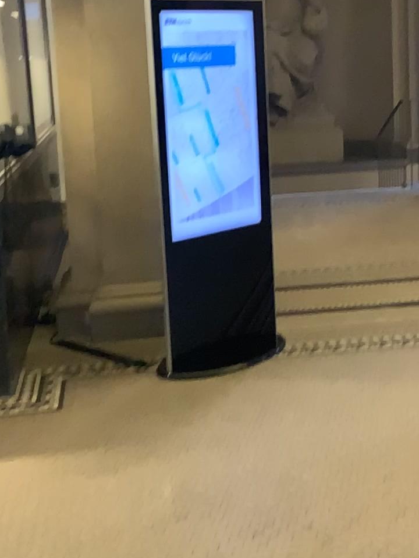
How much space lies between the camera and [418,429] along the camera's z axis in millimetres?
3760

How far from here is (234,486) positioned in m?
3.39

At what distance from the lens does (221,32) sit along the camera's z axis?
4563 millimetres

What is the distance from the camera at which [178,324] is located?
4.50m

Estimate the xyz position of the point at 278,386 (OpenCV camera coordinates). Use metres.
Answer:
(0.32, 0.49, 4.35)

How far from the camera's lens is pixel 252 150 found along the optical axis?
4845 mm

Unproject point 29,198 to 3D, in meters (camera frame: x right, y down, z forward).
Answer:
(-0.84, -0.38, 4.36)

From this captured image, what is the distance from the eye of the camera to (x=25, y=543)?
123 inches

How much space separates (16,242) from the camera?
4.41 m

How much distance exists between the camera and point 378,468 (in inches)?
136

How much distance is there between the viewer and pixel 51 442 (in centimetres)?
389
